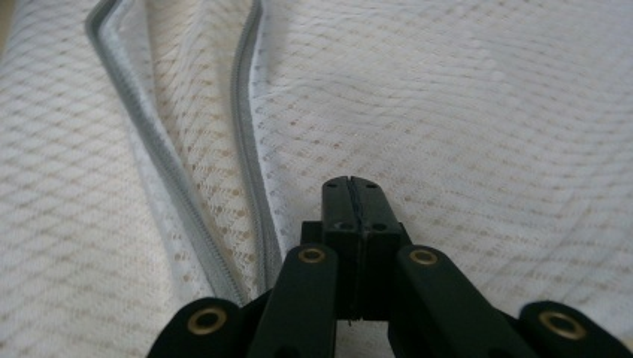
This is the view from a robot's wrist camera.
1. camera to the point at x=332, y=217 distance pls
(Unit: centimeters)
8.3 cm
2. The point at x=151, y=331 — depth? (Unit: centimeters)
10.3 cm
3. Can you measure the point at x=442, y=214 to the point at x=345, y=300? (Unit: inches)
3.1 in
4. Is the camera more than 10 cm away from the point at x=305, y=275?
no
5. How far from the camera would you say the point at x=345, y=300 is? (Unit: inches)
3.2 in
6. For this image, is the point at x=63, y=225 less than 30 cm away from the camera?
yes
